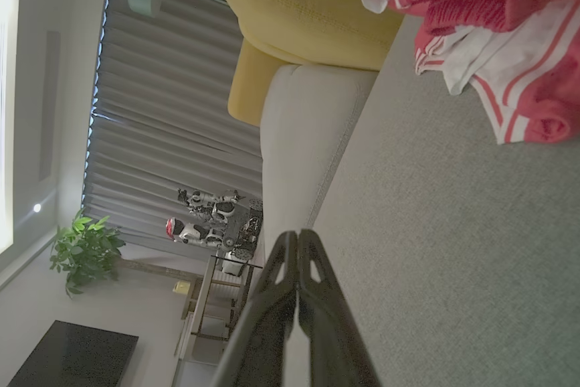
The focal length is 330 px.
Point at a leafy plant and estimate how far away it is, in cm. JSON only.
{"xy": [84, 250], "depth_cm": 336.2}
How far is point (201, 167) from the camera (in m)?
3.97
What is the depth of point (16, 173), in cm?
314.4
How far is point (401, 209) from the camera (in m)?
0.25
